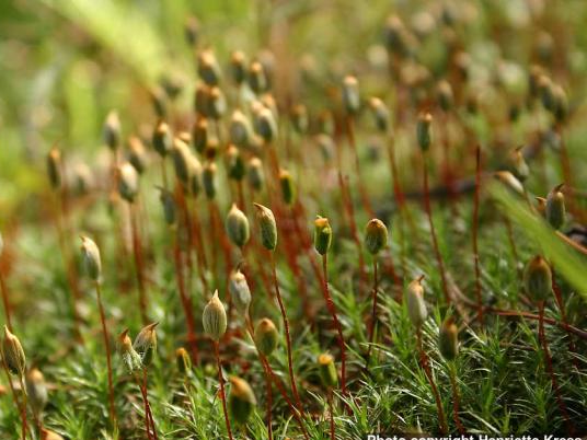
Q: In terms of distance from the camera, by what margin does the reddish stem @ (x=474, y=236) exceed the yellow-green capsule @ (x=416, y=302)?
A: Around 2.8 cm.
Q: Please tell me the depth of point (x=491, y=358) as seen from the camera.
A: Around 15.7 cm.
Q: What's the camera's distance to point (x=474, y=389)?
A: Around 15.4 cm.
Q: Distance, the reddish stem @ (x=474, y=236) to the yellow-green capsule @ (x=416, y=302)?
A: Around 3.2 cm.
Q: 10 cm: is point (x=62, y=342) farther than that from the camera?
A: Yep.
